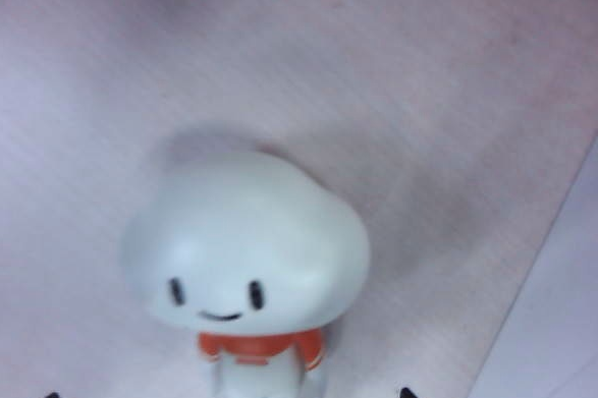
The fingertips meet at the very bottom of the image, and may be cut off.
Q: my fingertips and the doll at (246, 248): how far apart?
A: roughly 3.1 centimetres
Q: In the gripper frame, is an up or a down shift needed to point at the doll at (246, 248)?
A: up
